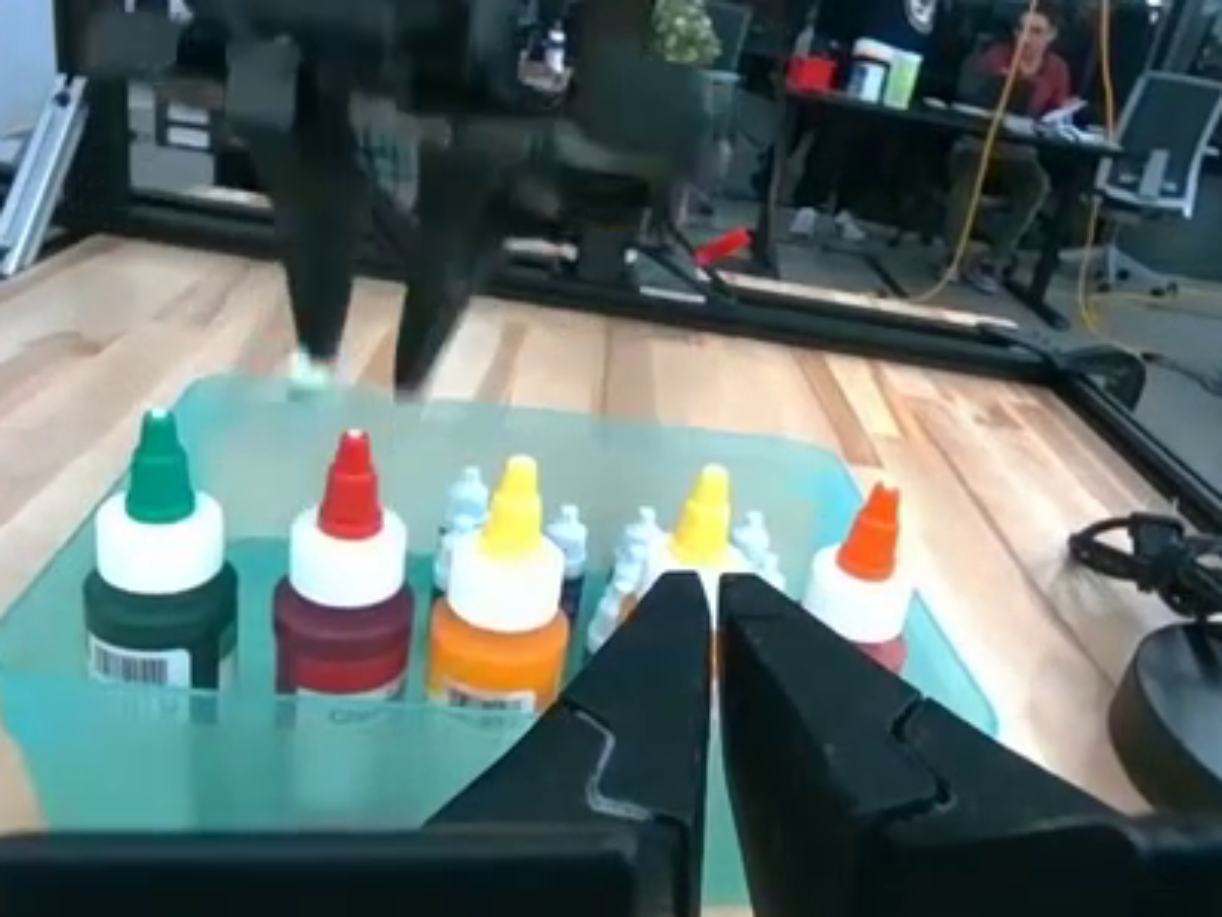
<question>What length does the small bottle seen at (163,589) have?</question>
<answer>6.0 cm</answer>
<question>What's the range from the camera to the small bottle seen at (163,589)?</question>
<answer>21.6 cm</answer>
